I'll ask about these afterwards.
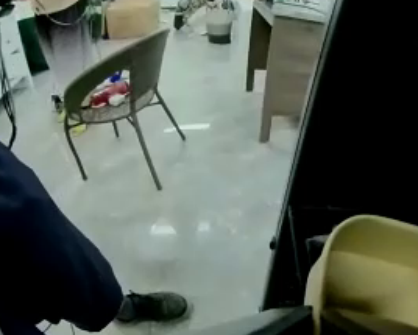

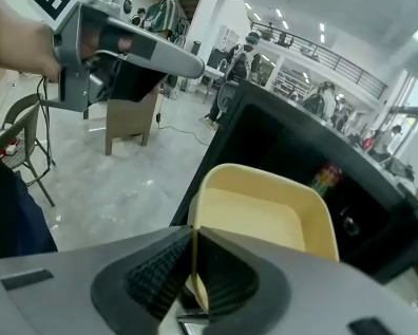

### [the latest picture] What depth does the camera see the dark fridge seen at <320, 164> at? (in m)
0.36m

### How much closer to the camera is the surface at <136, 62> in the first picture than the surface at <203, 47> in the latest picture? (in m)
2.28m

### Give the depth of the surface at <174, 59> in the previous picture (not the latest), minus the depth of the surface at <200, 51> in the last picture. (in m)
-0.67m

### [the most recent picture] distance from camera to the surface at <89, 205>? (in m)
0.92m

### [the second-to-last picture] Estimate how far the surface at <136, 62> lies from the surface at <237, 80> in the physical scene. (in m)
1.37m

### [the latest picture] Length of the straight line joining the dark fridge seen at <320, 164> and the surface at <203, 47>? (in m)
4.03m

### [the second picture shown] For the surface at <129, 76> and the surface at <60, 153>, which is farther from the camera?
the surface at <60, 153>

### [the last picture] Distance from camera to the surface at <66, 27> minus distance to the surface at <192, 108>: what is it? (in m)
-2.89m

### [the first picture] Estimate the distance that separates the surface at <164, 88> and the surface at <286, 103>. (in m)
1.17m

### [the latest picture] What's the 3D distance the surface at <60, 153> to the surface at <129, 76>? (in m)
1.50m

